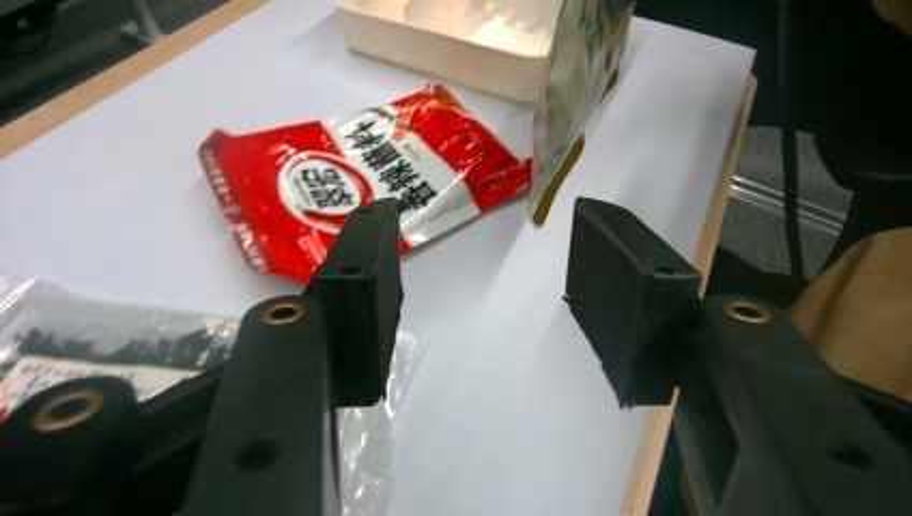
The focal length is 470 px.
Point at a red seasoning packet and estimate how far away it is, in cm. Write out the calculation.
Pixel: (409, 151)
Opposite edges: (223, 214), (509, 152)
Span in pixels = sqrt((509 - 223)**2 + (214 - 152)**2) = 293 px
Actual span ~ 20.6 cm
Depth = focal length * actual span / span in pixels = 470 * 20.6 / 293 = 33.0 cm
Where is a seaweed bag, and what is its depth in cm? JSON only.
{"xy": [571, 63], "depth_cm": 20.7}
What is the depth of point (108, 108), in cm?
40.8
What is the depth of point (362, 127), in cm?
38.7
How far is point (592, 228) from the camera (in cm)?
9.8
